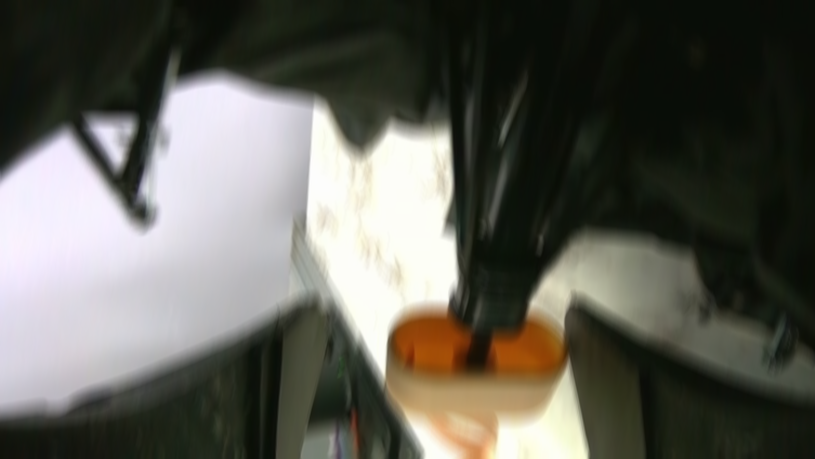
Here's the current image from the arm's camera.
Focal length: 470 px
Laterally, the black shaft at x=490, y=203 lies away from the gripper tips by twelve millimetres to the right.
